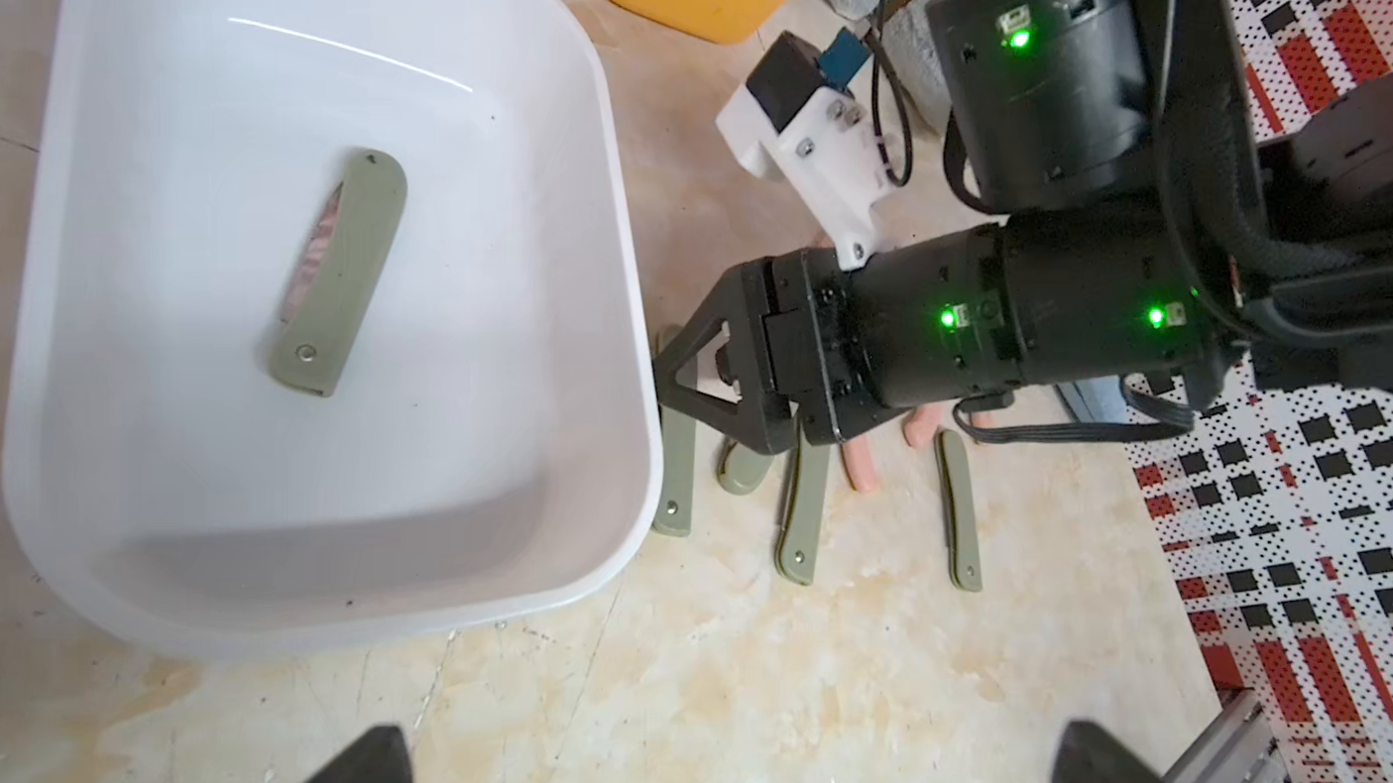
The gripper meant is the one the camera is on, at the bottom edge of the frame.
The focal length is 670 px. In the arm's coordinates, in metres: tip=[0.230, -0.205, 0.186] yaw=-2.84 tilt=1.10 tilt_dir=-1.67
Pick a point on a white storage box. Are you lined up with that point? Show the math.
White storage box: at (284, 50)
Where the gripper would land if lowered straight down: (406, 762)
Gap right in the image ≈ -0.100 m
Gap up in the image ≈ 0.238 m
Image right, in the arm's axes = (cos(yaw), sin(yaw)) = (cos(-2.84), sin(-2.84)) = (-0.955, -0.297)
Image up, in the arm's axes = (-sin(yaw), cos(yaw)) = (0.297, -0.955)
Move = gap right × image right + gap up × image up = -0.100 × (-0.955, -0.297) + 0.238 × (0.297, -0.955) = (0.166, -0.198) m
Goal = tip + move = (0.230, -0.205) + (0.166, -0.198) = (0.396, -0.403) m
Length of the move = √(0.166² + (-0.198)²) = 0.258 m
Lined up (within 0.02 m)? 0.258 ≥ 0.02, so no
